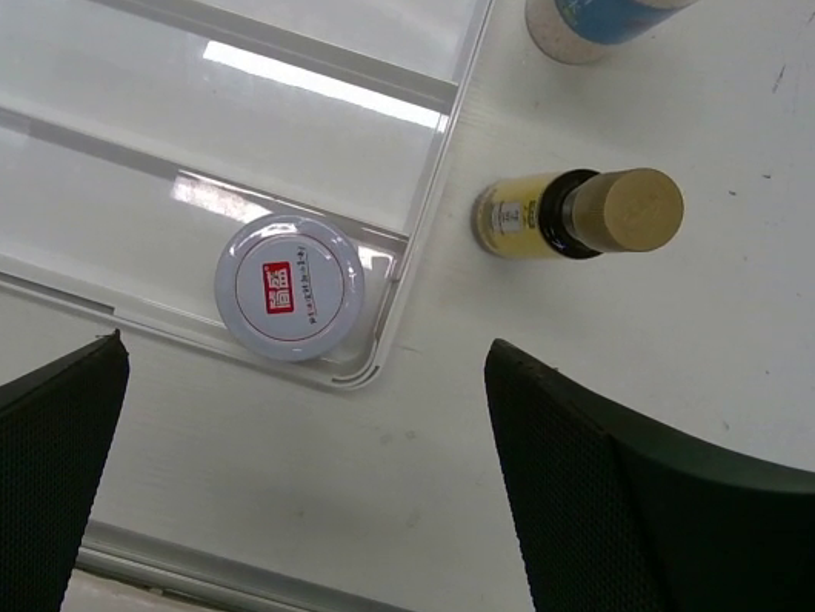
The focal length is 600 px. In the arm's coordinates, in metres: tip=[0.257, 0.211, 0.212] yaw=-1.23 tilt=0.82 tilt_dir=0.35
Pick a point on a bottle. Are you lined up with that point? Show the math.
Bottle: at (580, 214)
Where the gripper would land, going straight down: (315, 311)
Error right in the image: about 0.094 m
Error up in the image: about 0.039 m
Image right, in the arm's axes = (cos(yaw), sin(yaw)) = (cos(-1.23), sin(-1.23)) = (0.334, -0.942)
Image up, in the arm's axes = (-sin(yaw), cos(yaw)) = (0.942, 0.334)
Move = error right * image right + error up * image up = 0.094 * (0.334, -0.942) + 0.039 * (0.942, 0.334) = (0.068, -0.076) m
Target = tip + move = (0.257, 0.211) + (0.068, -0.076) = (0.325, 0.135) m
Length of the move = sqrt(0.068^2 + (-0.076)^2) = 0.102 m
Lined up (within 0.02 m)? 0.102 >= 0.02, so no
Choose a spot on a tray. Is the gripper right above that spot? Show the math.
Tray: at (136, 83)
Where the gripper would land, going straight down: (315, 311)
Error right in the image: about -0.103 m
Error up in the image: about 0.115 m
Image right, in the arm's axes = (cos(yaw), sin(yaw)) = (cos(-1.23), sin(-1.23)) = (0.334, -0.942)
Image up, in the arm's axes = (-sin(yaw), cos(yaw)) = (0.942, 0.334)
Move = error right * image right + error up * image up = -0.103 * (0.334, -0.942) + 0.115 * (0.942, 0.334) = (0.074, 0.135) m
Target = tip + move = (0.257, 0.211) + (0.074, 0.135) = (0.331, 0.346) m
Length of the move = sqrt(0.074^2 + 0.135^2) = 0.154 m
Lined up (within 0.02 m)? 0.154 >= 0.02, so no
